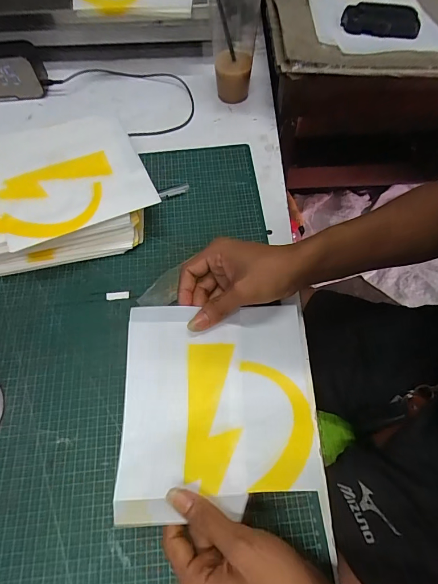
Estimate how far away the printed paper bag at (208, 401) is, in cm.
33.1
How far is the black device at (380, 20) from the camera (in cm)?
52.2
